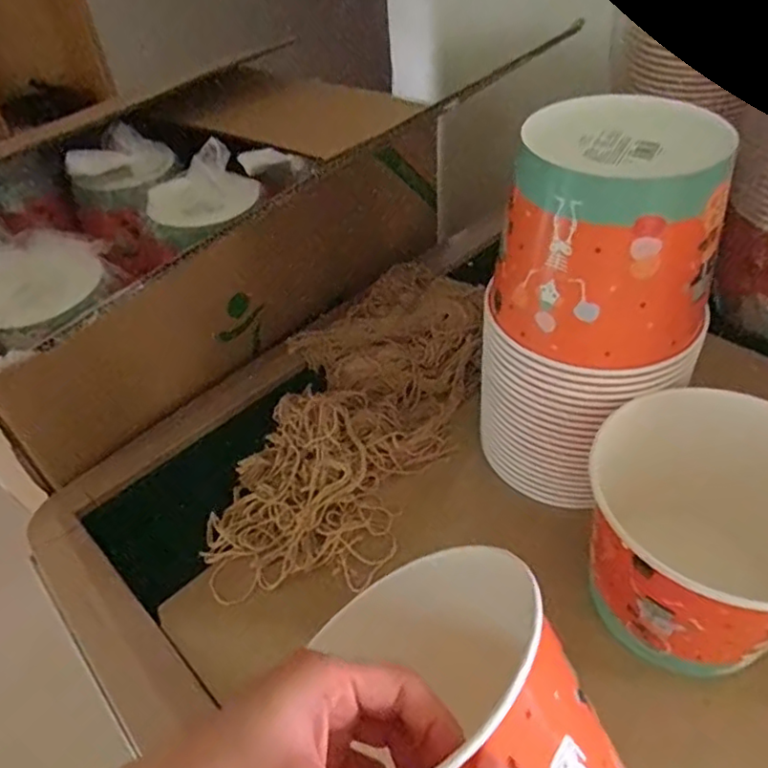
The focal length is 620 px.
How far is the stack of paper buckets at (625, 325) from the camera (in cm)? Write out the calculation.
Endpoints: (633, 94), (564, 507)
Actual size ~ 31.4 cm
Size in pixels = sqrt((633 - 564)**2 + (507 - 94)**2) = 419 px
Distance from the camera = focal length * actual size / size in pixels = 620 * 31.4 / 419 = 46.5 cm
